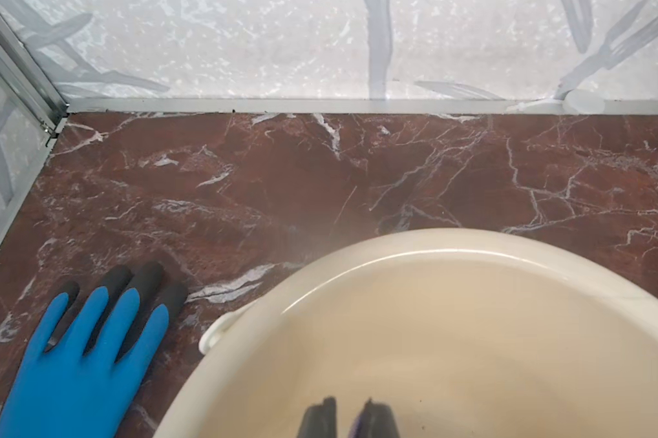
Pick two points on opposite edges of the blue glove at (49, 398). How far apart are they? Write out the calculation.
True span ≈ 8.1 cm
Edges: (14, 380), (115, 433)
Apparent span = √((115 - 14)² + (433 - 380)²) = 114 px
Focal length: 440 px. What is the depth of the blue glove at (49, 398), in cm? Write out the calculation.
Depth = focal length · true span / apparent span = 440 · 8.1 / 114 = 31.3 cm
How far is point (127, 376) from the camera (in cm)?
30.4
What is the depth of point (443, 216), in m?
0.389
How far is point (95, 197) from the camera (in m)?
0.420
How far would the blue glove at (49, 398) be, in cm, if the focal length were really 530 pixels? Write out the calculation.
Depth = focal length · true span / apparent span = 530 · 8.1 / 114 = 37.7 cm
